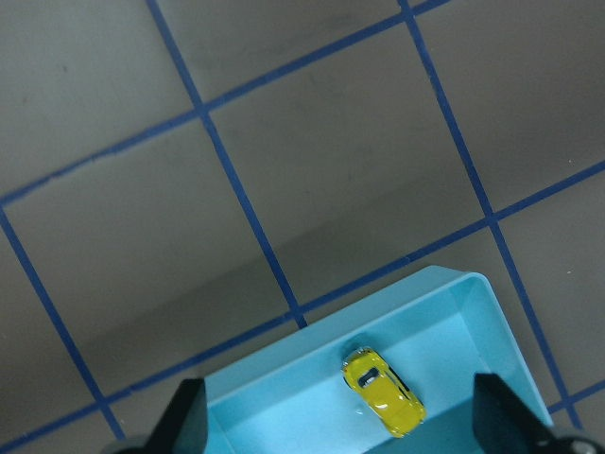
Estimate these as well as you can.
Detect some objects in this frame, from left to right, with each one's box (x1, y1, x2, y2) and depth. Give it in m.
- light blue plastic bin: [206, 267, 552, 454], 0.487 m
- yellow toy car: [342, 347, 426, 438], 0.458 m

